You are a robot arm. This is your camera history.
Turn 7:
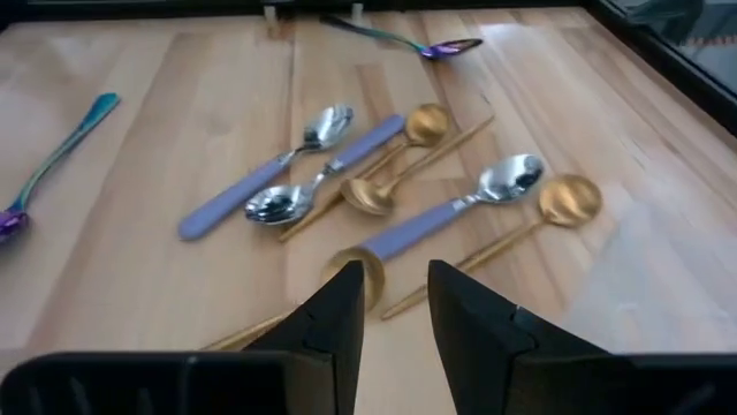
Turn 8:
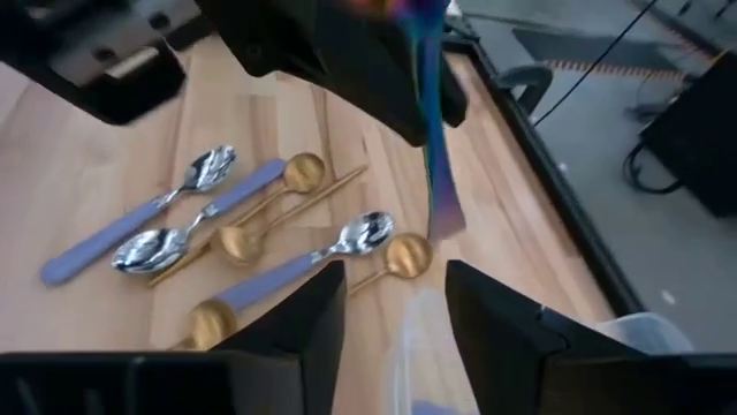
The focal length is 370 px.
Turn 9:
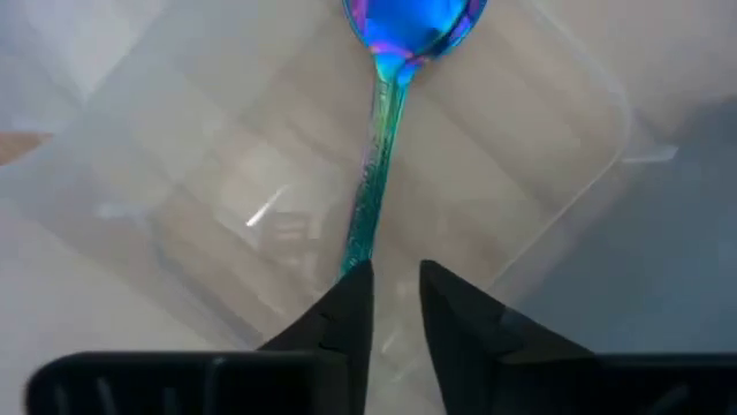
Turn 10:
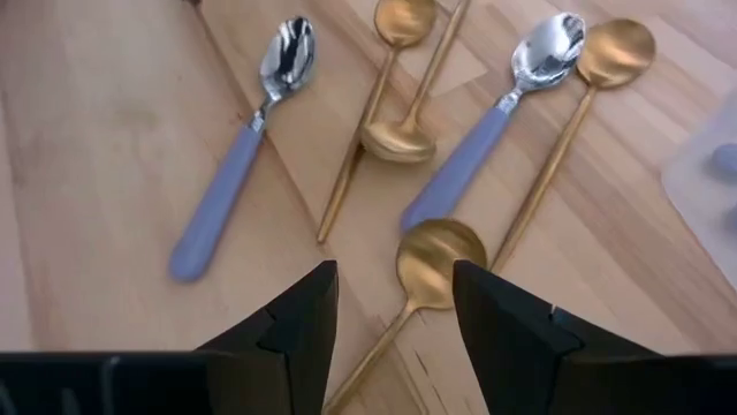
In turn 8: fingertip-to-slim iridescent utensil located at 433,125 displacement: 0.7 centimeters to the right, 4.2 centimeters up, 0.1 centimeters forward
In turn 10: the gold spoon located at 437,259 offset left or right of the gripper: 1.9 centimeters to the right
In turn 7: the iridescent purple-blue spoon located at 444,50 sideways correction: 7.0 centimeters to the right
